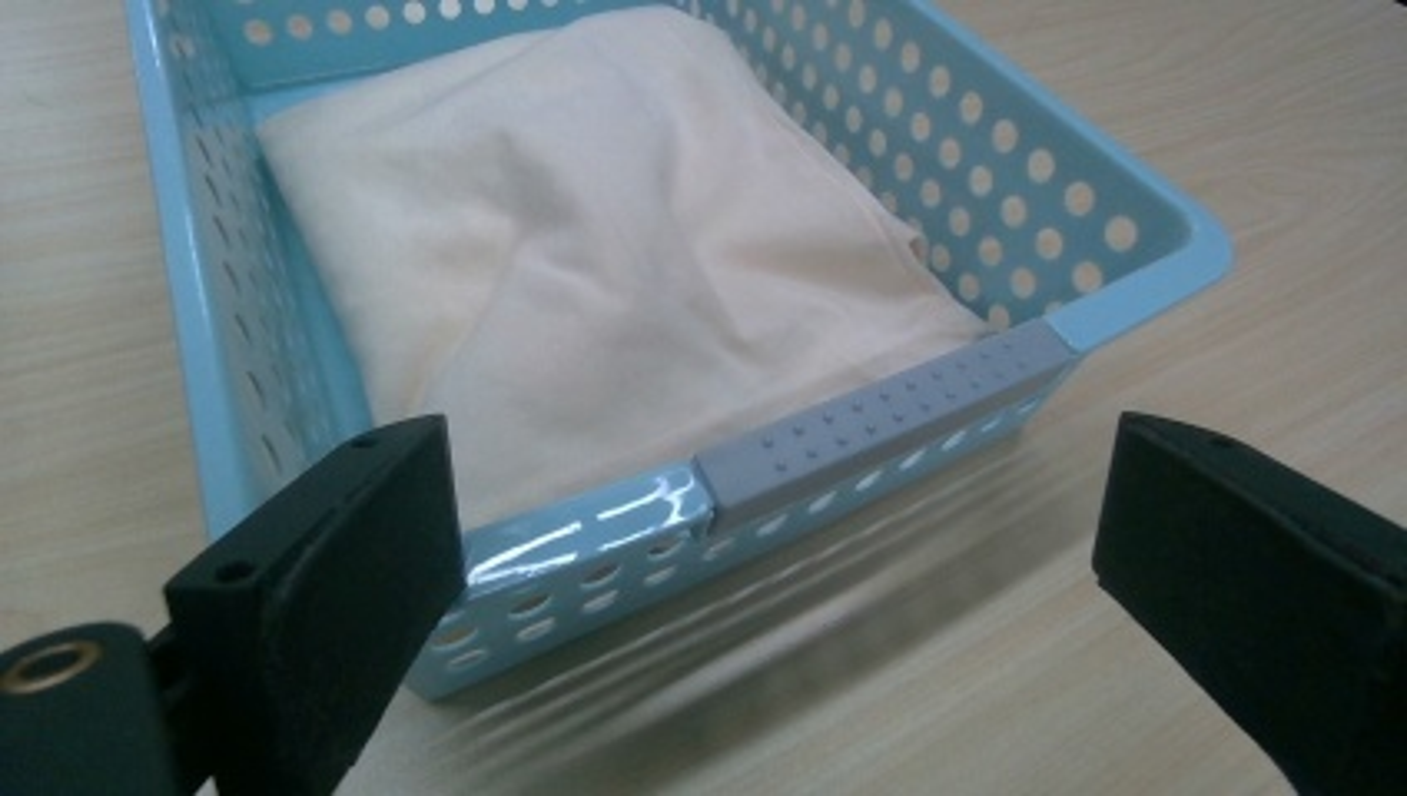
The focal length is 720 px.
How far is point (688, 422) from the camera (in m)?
0.186
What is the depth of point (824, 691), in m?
0.178
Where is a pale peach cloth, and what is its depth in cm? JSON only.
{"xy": [602, 270], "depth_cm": 19.3}
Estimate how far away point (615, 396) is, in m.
0.181
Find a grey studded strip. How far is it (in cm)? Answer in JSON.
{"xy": [881, 419], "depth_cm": 12.4}
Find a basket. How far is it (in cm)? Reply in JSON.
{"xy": [1066, 200], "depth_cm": 19.7}
